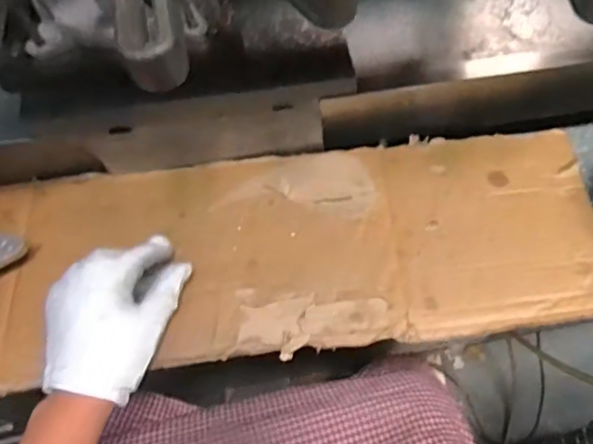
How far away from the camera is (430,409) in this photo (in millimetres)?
606

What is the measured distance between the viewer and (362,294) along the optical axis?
0.484 meters

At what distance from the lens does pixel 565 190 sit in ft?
1.671

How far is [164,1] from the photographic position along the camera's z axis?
0.314 m

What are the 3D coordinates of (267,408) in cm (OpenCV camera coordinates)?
(-2.9, 21.8, 64.9)

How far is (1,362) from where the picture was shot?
1.688 feet

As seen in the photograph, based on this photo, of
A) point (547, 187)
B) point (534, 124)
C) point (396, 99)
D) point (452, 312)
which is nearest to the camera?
point (452, 312)

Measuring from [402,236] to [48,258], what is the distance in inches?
12.64

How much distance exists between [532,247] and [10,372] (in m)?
0.473

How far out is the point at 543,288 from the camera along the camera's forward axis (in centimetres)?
46.3

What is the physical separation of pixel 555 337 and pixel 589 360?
94 millimetres

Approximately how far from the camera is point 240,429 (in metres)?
0.632

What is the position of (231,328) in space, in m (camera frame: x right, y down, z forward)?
(-0.051, 0.093, 0.490)

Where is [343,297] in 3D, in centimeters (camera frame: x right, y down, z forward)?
(4.5, 6.8, 48.5)

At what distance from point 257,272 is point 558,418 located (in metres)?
0.984

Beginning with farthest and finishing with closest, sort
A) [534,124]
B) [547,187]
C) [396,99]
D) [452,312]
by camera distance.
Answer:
1. [534,124]
2. [396,99]
3. [547,187]
4. [452,312]

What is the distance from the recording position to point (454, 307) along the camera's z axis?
0.466 m

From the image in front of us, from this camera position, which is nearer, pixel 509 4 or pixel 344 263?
pixel 344 263

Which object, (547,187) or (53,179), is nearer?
(547,187)

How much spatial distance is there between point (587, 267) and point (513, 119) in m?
0.221

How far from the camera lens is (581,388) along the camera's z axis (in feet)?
3.807

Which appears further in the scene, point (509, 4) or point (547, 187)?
point (509, 4)

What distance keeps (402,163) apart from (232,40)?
196mm
